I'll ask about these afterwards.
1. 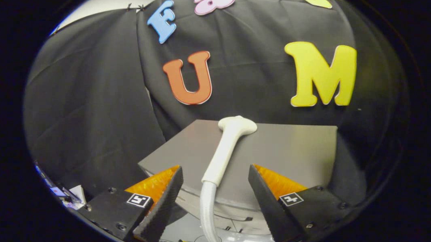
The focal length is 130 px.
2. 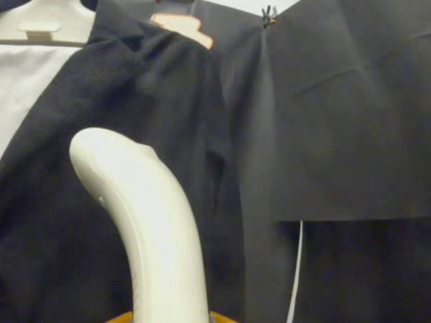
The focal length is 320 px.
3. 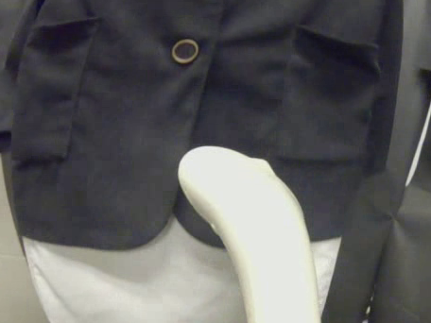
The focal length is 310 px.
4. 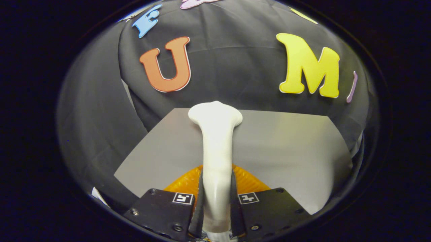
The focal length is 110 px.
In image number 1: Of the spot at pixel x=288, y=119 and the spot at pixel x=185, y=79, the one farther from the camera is the spot at pixel x=185, y=79.
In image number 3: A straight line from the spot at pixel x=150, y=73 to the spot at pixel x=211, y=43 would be 2.3 inches long.
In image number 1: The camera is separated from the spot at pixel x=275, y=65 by 16.7 inches.
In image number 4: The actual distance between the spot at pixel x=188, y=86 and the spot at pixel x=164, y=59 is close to 7.4 inches.
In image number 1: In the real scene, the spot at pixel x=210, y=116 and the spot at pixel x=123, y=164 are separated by 23.1 inches, point to point.
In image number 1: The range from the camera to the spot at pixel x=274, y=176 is 4.4 inches.
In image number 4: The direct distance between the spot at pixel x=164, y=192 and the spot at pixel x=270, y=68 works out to 17.9 inches.
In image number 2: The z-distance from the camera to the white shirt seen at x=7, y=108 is 9.5 inches.
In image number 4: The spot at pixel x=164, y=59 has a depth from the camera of 13.2 inches.
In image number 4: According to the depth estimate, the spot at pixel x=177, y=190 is 2.9 inches from the camera.
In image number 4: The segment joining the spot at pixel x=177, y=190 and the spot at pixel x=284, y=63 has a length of 18.9 inches.
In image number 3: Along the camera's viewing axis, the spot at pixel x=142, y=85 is 9.5 inches out.
